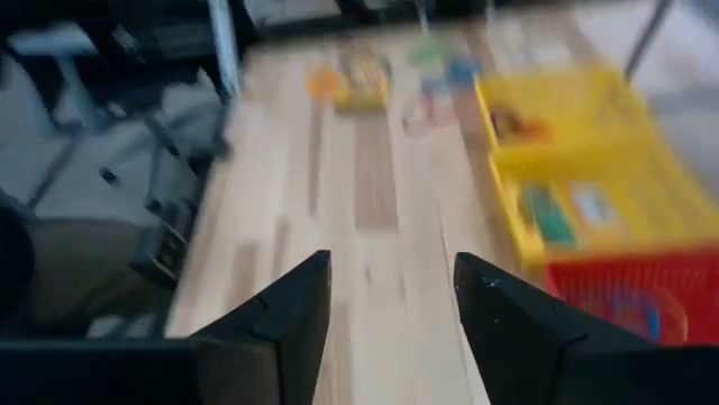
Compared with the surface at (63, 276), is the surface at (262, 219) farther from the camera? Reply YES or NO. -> NO
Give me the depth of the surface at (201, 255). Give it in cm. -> 39.5
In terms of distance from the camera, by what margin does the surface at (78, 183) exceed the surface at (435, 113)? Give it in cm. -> 128.7
